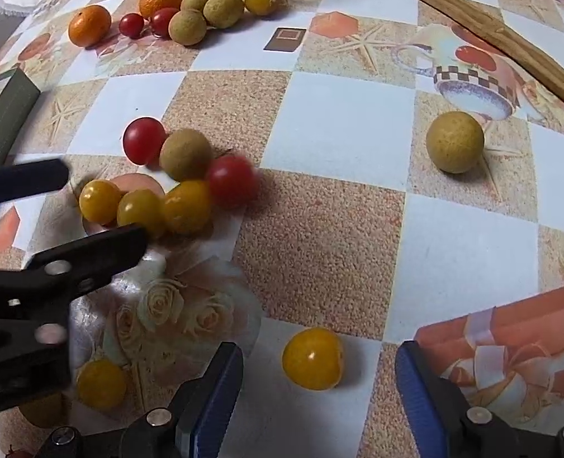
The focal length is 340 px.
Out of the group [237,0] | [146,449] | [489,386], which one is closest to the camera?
[146,449]

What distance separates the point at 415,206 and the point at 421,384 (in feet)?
0.261

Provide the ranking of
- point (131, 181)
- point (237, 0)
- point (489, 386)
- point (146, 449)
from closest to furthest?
point (146, 449)
point (489, 386)
point (131, 181)
point (237, 0)

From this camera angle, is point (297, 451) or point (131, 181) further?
point (131, 181)

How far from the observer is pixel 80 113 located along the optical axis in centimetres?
19.7

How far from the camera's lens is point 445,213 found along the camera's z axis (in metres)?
0.134

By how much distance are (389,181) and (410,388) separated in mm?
88

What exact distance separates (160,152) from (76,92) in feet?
0.403

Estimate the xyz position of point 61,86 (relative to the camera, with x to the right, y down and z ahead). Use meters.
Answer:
(-0.179, -0.118, 0.218)

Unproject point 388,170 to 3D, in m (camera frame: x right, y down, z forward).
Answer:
(0.046, -0.027, 0.146)

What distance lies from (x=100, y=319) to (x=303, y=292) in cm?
9.5

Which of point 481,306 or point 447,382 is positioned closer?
point 447,382

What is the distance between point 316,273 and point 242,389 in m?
0.054

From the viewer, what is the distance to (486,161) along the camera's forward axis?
0.460 feet

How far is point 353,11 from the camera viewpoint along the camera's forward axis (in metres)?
0.193

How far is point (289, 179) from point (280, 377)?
0.273 feet

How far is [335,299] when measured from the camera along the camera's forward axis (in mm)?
128

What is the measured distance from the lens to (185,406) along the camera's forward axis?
7.7 centimetres

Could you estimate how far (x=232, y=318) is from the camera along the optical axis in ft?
0.433

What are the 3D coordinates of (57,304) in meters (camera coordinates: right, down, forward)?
(-0.065, 0.019, 0.082)

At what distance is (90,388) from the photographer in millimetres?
114

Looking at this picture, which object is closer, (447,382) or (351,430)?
(447,382)

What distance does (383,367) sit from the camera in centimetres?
11.6
